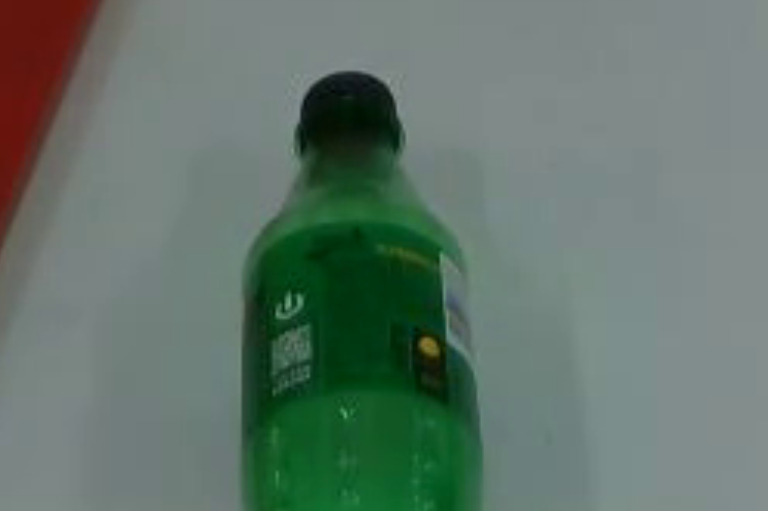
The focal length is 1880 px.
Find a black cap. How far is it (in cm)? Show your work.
Position in the image: (345, 106)
Opposite edges: (301, 113), (393, 110)
Size in pixels = sqrt((393 - 301)^2 + (113 - 110)^2) = 92 px
Actual size: about 2.7 cm
Depth = focal length * actual size / size in pixels = 1880 * 2.7 / 92 = 55.2 cm
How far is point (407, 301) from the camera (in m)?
0.469
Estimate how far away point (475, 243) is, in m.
0.566
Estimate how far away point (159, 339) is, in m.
0.549
